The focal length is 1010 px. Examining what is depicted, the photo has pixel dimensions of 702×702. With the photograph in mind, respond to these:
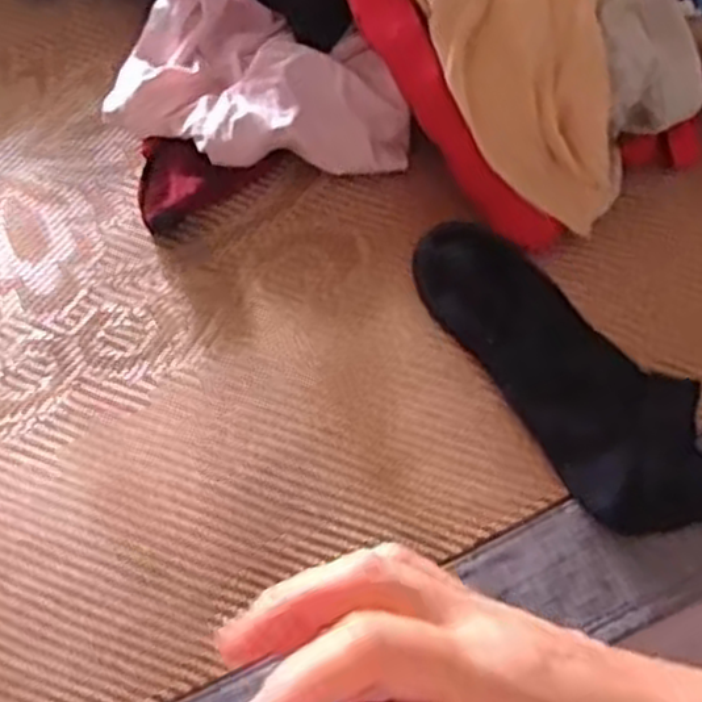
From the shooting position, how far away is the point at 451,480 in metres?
0.536

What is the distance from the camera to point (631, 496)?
53.1 cm

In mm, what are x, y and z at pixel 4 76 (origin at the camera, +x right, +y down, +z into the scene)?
(-228, -181, 640)

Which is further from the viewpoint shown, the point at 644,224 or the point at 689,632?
the point at 644,224

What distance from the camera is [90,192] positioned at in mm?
602

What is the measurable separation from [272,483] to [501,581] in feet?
0.410

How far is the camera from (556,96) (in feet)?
1.786

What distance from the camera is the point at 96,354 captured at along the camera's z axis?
551 mm

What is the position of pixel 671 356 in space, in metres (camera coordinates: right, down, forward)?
(0.172, 0.002, 0.563)

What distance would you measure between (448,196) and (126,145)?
202 mm

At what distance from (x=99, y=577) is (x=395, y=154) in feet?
0.972

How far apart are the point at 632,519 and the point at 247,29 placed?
363 millimetres

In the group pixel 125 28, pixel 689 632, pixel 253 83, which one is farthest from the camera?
pixel 125 28

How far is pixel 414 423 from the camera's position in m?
0.547

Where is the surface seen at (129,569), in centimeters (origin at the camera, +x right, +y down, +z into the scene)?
(-11.2, 11.0, 50.7)

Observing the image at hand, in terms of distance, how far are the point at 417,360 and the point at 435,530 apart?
3.67 inches

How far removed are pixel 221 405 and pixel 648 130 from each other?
30.1 centimetres

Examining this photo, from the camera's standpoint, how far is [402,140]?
23.93 inches

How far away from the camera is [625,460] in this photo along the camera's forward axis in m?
0.537

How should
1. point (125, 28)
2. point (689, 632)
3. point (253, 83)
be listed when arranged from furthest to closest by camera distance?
point (125, 28), point (253, 83), point (689, 632)

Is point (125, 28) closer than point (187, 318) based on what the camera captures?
No

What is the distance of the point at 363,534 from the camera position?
52.3cm

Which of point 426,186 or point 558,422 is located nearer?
point 558,422
